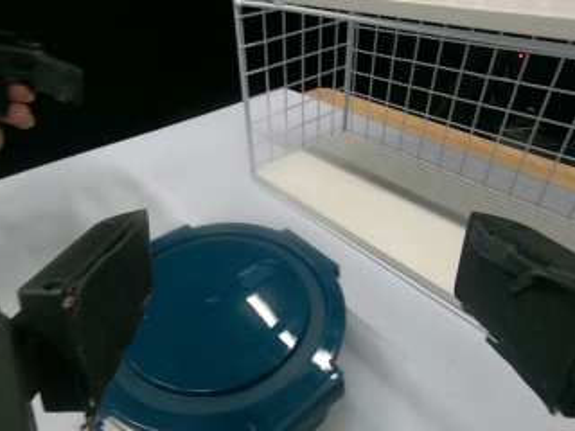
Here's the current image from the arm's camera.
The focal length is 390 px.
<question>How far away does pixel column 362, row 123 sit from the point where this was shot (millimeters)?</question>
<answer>542 mm</answer>
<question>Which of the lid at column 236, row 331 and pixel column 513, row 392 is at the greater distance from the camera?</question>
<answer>pixel column 513, row 392</answer>
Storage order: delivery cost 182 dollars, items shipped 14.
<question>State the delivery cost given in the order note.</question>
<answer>182 dollars</answer>
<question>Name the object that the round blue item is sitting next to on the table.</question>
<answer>A white wire rack</answer>
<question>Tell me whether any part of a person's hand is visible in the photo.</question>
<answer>Yes, some fingers are visible at the left edge.</answer>
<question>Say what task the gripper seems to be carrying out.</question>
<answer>Grasping a blue lidded container</answer>
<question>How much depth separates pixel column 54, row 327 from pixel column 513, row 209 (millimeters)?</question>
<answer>315 mm</answer>
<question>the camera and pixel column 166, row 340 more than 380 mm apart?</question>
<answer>no</answer>
